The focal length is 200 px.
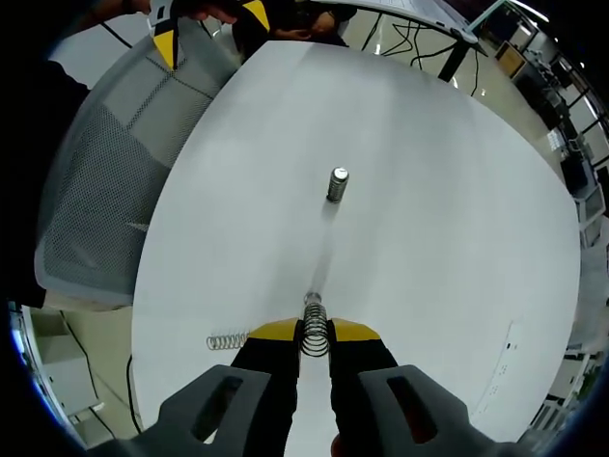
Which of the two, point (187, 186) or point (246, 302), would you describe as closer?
point (246, 302)

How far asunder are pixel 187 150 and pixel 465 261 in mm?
402

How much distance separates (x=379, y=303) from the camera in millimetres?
194

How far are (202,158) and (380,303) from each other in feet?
0.915

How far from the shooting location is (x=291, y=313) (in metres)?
0.194

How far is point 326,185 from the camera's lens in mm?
222

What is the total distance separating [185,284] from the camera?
20.3 cm

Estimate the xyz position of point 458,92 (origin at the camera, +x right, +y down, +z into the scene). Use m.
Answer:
(0.326, -0.296, 0.266)

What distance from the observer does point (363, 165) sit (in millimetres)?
227

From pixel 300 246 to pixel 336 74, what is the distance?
28.6 centimetres

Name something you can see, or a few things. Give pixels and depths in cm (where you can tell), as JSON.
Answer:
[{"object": "grey mesh chair", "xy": [101, 170]}, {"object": "loose spring", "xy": [227, 339], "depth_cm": 18.9}]

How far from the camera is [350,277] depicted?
20.1 centimetres

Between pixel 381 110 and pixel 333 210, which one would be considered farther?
pixel 381 110

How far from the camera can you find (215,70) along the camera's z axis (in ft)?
0.841

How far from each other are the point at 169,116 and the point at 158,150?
0.060 m

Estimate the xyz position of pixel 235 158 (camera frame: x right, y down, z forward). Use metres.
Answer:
(-0.085, -0.087, 0.234)

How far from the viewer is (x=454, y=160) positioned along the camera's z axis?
0.228m

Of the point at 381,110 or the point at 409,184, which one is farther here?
the point at 381,110
